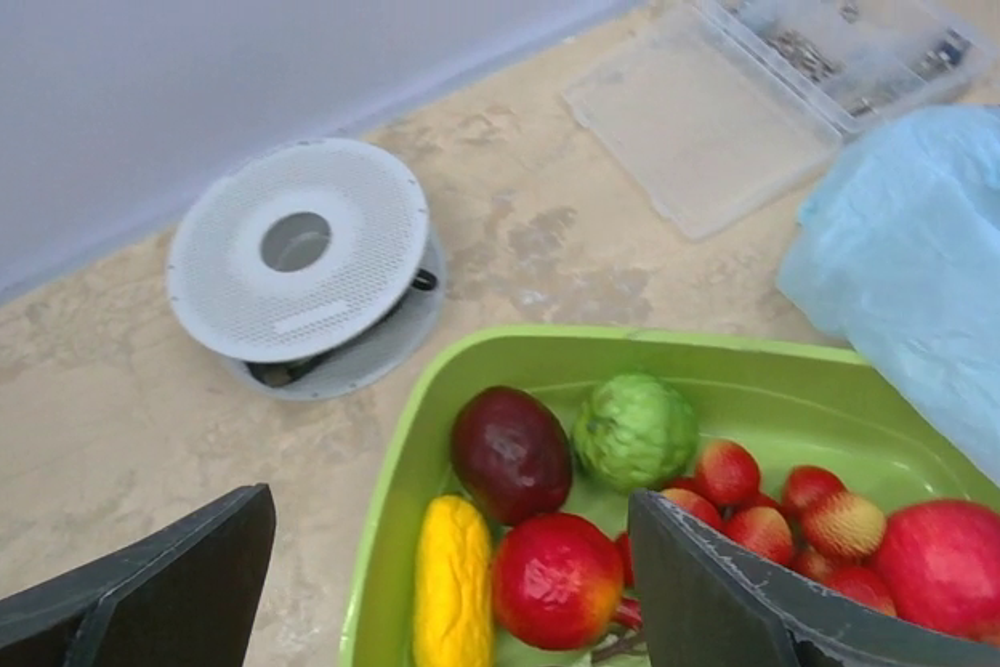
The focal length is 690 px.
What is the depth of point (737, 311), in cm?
49.3
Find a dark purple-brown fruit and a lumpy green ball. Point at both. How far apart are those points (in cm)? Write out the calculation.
Dark purple-brown fruit: at (512, 452), depth ≈ 39.9 cm
Lumpy green ball: at (633, 430), depth ≈ 39.1 cm
Gap in the image plane ≈ 7.0 cm
Depth gap = 39.9 − 39.1 = 0.8 cm
Distance = √(gap in the image plane² + depth gap²) = √(7.0² + 0.8²) = 7.0 cm
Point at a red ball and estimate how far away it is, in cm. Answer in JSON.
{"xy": [957, 569], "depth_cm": 33.3}
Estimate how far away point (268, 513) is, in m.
0.143
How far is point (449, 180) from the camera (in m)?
0.590
